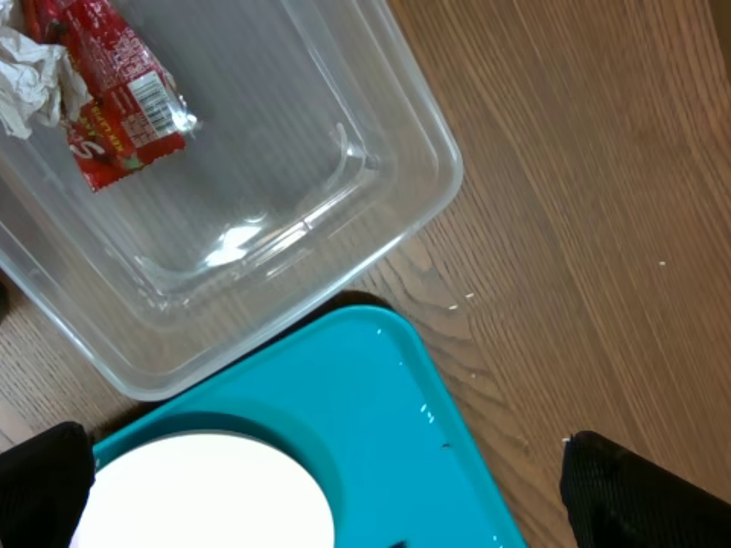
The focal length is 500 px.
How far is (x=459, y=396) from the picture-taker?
384mm

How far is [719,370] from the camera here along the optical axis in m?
0.45

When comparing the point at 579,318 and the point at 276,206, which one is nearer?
the point at 276,206

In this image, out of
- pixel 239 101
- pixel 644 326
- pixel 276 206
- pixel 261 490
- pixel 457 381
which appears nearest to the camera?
pixel 239 101

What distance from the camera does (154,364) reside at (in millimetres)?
310

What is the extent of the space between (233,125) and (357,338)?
6.38 inches

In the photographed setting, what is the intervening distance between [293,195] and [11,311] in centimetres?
18.5

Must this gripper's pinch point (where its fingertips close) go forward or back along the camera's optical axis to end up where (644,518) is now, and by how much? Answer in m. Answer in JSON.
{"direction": "back", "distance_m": 0.020}

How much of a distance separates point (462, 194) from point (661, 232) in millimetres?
171

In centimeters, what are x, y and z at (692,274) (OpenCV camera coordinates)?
(26.1, 0.1, 41.4)

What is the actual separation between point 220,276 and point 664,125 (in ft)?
1.10

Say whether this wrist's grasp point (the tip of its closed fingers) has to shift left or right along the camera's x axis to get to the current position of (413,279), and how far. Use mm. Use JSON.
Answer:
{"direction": "right", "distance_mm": 41}

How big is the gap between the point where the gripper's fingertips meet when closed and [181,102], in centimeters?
23.1

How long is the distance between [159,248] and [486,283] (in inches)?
8.92

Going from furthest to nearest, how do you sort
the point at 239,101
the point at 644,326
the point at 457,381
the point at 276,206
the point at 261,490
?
the point at 644,326 → the point at 457,381 → the point at 261,490 → the point at 276,206 → the point at 239,101

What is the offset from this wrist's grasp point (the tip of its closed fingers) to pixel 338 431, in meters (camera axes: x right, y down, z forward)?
(-0.012, 0.081, 0.266)

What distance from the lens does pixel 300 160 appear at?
0.31m

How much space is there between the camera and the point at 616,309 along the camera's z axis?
403mm

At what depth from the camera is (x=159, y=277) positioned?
29.9 cm

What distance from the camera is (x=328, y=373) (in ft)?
1.14

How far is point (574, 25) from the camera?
337 mm

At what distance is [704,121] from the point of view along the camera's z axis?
38.1 centimetres

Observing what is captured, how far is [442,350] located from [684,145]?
0.773 ft

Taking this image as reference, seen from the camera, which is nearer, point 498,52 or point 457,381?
point 498,52

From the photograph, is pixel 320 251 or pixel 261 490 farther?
pixel 261 490

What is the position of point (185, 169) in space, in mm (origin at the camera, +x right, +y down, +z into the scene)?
(-108, -62, 288)

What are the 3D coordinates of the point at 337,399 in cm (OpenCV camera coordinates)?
(-2.1, 9.0, 35.4)
